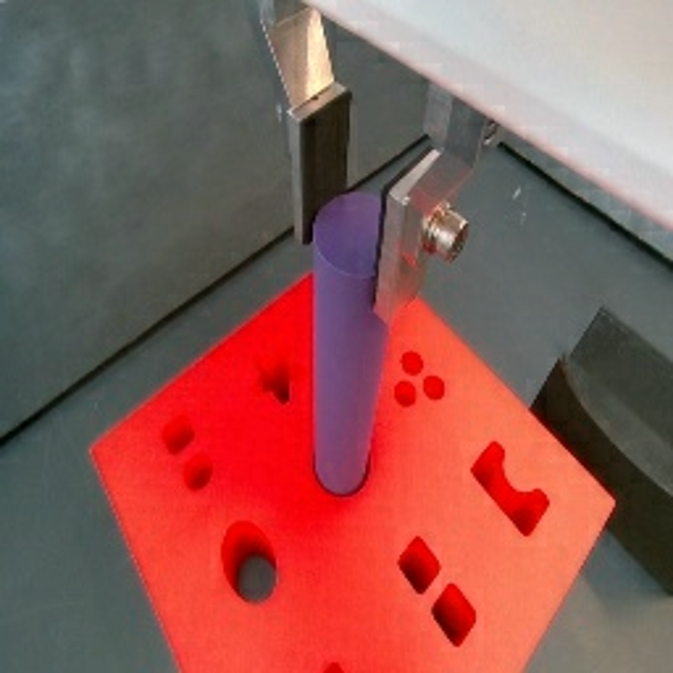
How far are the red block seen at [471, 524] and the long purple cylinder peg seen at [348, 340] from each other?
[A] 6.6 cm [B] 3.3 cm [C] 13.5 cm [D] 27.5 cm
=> [C] 13.5 cm
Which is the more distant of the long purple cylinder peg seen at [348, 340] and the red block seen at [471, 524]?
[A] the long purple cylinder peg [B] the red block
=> [B] the red block
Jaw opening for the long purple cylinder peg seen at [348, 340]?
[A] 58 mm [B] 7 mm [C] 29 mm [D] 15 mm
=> [C] 29 mm
